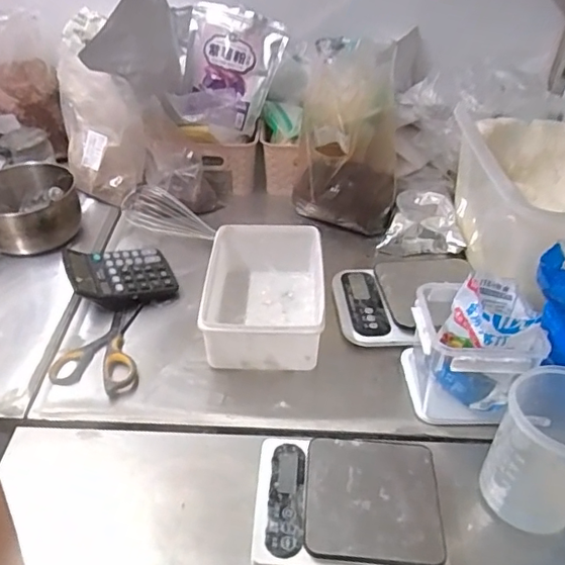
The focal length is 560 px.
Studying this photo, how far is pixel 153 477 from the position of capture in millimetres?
569

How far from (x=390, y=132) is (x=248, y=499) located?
1.910 feet

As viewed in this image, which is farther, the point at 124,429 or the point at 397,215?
the point at 397,215

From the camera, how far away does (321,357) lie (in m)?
0.713

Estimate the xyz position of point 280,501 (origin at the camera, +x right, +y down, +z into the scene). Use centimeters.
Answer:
(-0.3, 21.1, 53.3)

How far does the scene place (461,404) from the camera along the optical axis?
0.631 meters

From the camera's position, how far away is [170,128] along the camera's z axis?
0.923 m

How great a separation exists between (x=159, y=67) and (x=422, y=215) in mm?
479

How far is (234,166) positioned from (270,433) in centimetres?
52.8

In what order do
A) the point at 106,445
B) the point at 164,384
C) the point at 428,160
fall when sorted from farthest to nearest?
the point at 428,160 → the point at 164,384 → the point at 106,445

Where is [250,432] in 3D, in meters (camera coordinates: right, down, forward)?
(-0.037, 0.166, 0.615)

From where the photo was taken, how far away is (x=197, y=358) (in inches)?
27.54

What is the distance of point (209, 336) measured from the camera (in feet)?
2.160

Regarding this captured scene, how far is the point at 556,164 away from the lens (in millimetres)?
877

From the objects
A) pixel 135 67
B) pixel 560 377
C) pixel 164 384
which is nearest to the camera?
pixel 560 377

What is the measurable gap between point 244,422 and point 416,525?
0.694 feet

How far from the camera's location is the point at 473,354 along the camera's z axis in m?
0.543

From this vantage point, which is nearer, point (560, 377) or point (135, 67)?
point (560, 377)

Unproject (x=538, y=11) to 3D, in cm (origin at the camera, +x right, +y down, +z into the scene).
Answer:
(42.7, -45.2, 97.1)

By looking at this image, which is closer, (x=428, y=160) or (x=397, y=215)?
(x=397, y=215)

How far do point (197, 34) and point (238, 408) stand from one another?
640 millimetres

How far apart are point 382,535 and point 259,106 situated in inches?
28.26

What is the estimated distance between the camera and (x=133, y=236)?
2.981ft
